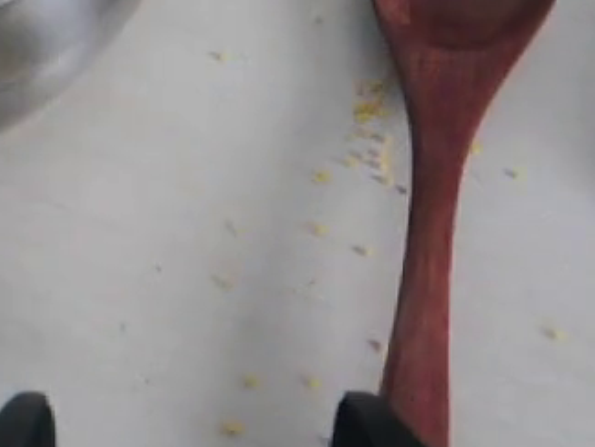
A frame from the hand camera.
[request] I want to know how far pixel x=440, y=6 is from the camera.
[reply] 193 millimetres
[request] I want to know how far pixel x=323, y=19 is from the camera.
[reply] 196 millimetres
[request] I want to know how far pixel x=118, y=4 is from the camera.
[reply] 134 millimetres
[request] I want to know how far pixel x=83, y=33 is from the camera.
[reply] 130 millimetres
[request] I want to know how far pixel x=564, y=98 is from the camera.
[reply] 195 millimetres
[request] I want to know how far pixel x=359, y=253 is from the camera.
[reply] 174 millimetres
